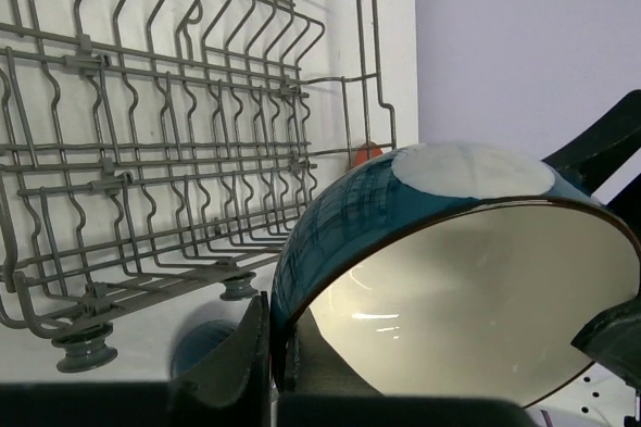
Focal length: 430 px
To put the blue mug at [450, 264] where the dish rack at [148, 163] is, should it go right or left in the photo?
left
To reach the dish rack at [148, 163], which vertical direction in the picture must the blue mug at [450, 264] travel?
up
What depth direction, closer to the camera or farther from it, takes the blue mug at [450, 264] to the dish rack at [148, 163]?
farther
